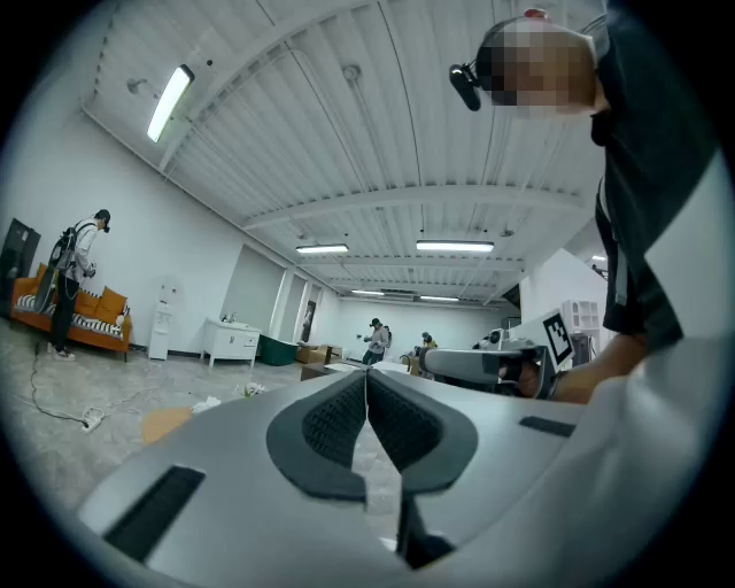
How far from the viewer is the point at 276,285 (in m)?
4.485

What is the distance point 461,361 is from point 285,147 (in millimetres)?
2412

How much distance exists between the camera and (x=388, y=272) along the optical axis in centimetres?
488.4

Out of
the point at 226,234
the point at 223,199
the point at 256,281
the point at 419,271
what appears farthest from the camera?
the point at 419,271

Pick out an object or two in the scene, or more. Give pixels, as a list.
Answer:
- table [164,424]
- wipes pack [207,403]

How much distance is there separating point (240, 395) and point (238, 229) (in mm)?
3249

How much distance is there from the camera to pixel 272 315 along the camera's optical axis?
4393mm

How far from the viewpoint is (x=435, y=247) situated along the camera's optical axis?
8.454 ft

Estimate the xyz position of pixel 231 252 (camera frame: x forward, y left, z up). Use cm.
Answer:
(311.5, 282.2, 75.2)

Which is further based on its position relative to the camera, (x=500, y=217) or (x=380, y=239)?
(x=380, y=239)

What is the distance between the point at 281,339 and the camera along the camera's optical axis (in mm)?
4734

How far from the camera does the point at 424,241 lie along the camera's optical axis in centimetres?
256.4

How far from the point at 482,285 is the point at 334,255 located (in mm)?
4300

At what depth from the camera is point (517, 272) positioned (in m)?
3.115

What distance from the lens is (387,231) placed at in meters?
3.014

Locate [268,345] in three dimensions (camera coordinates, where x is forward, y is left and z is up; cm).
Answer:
(356.6, 220.6, -131.8)

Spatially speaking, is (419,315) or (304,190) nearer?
(304,190)

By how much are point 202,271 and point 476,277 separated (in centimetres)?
619.0
